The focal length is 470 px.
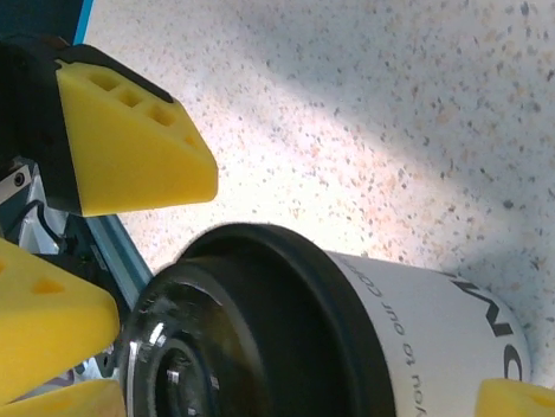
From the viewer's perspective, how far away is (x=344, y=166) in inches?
9.31

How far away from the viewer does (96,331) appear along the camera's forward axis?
0.10 m

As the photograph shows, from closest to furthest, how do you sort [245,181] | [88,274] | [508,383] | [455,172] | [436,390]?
[508,383] → [436,390] → [455,172] → [245,181] → [88,274]

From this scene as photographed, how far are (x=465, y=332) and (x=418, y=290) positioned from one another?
0.02 m

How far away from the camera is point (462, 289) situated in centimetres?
15.2

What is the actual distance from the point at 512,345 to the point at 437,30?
0.14m

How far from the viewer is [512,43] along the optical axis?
17.7 cm

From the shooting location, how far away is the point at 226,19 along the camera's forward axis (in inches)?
13.23

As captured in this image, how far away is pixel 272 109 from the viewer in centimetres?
28.5

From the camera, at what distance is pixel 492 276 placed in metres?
0.17

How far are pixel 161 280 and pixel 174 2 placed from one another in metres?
0.36

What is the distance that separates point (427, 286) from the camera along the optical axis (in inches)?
5.33

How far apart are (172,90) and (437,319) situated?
0.33 metres

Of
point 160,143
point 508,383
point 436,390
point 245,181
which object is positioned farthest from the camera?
point 245,181

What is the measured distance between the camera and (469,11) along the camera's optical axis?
193 millimetres

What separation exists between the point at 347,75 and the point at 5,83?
15.4 centimetres

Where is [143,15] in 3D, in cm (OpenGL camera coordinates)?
(-12.6, 18.2, -44.9)

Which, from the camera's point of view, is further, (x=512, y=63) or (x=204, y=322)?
(x=512, y=63)

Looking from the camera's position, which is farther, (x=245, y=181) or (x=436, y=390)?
(x=245, y=181)

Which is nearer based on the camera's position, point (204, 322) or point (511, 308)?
point (204, 322)

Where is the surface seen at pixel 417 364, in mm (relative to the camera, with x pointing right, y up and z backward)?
(31, -35, -102)

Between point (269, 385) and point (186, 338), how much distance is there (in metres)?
0.02

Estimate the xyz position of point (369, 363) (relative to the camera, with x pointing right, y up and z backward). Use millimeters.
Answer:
(18, -30, -87)
